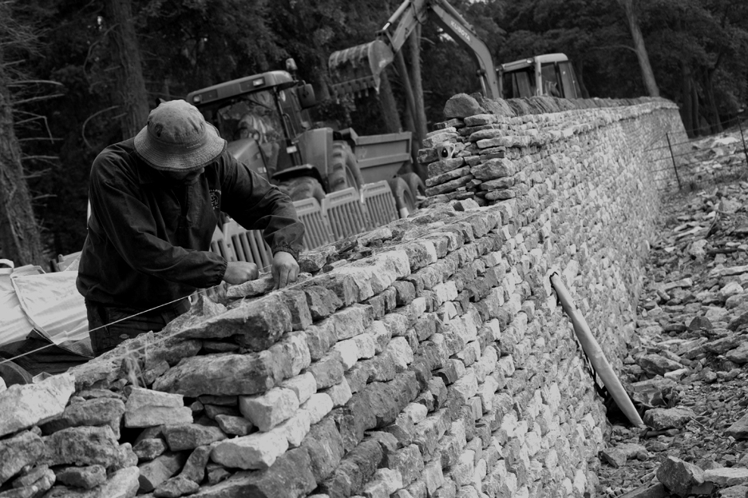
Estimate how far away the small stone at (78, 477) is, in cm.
214.3
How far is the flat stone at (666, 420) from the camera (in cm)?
624.2
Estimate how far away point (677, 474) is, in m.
4.82
